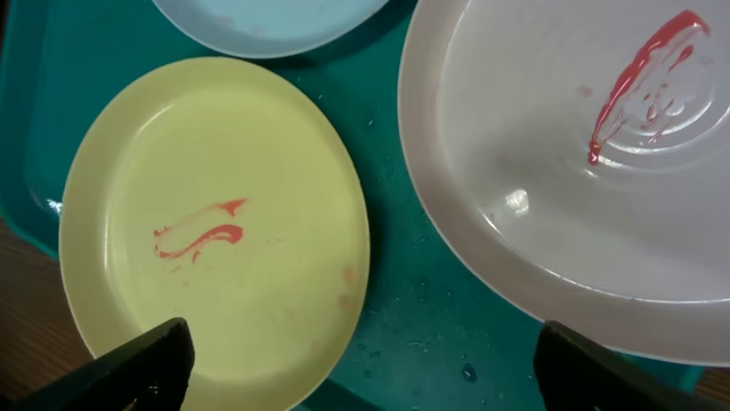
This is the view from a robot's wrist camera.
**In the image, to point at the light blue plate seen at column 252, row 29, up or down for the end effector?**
Up

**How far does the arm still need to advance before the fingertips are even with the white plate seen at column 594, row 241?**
0.054 m

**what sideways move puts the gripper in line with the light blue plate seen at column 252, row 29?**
0.057 m left

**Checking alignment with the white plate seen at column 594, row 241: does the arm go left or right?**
Right

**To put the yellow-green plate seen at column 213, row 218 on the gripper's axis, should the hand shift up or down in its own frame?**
Down

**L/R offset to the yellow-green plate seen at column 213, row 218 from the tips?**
0.083 m left

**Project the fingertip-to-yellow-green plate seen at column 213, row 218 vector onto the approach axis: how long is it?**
0.111 m

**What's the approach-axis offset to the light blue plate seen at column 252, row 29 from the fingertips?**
0.137 m

